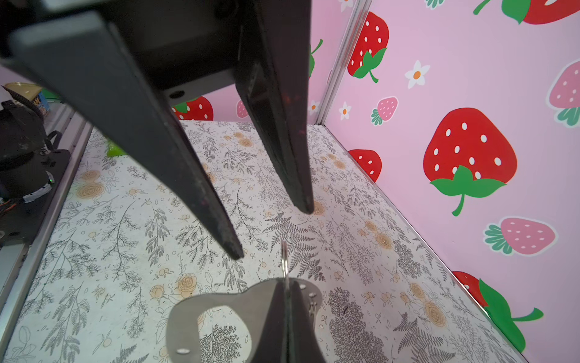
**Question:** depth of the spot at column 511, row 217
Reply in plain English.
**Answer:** The picture puts the spot at column 511, row 217 at a depth of 16.0 inches.

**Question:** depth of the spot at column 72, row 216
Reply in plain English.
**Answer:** The picture puts the spot at column 72, row 216 at a depth of 13.3 inches.

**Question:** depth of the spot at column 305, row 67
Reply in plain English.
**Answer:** The picture puts the spot at column 305, row 67 at a depth of 2.8 inches.

